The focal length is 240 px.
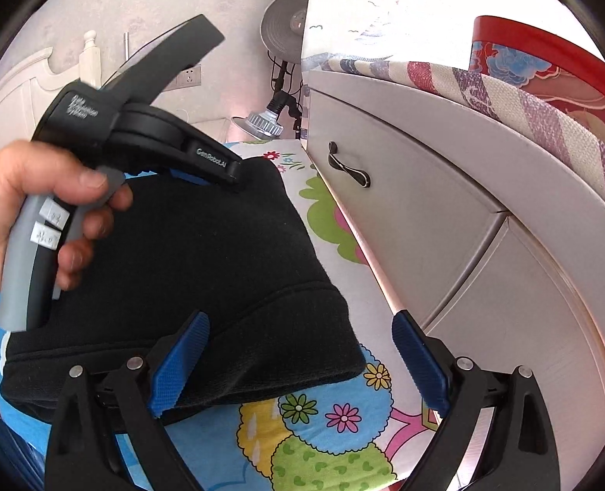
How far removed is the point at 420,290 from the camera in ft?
0.565

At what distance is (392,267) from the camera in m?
0.214

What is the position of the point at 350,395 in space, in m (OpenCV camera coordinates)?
(0.035, 0.107, 0.144)

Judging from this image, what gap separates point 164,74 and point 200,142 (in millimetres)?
46

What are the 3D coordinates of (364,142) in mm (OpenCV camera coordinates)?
(66, -110, 232)

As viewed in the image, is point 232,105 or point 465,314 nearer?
point 465,314

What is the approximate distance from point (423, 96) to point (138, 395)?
212mm

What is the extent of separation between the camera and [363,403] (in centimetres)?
13.9

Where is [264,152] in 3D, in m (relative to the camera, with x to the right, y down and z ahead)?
(-0.074, -0.183, 0.441)

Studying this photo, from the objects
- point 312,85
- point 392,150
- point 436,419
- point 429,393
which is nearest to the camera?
point 429,393

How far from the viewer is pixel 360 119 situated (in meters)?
0.230

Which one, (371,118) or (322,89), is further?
(322,89)

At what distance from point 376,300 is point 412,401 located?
0.098m

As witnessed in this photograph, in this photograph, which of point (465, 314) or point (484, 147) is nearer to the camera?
point (484, 147)

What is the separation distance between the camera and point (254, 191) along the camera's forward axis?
0.589 feet

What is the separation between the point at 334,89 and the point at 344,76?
0.040 metres

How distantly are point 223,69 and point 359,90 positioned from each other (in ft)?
2.498

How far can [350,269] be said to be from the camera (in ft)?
0.767

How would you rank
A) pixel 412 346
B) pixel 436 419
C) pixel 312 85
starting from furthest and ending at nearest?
pixel 312 85 > pixel 436 419 > pixel 412 346

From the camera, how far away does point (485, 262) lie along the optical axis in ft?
0.350

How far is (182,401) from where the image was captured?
0.267 ft

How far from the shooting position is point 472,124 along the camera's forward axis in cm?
9.3

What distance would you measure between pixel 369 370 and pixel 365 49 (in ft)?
1.320
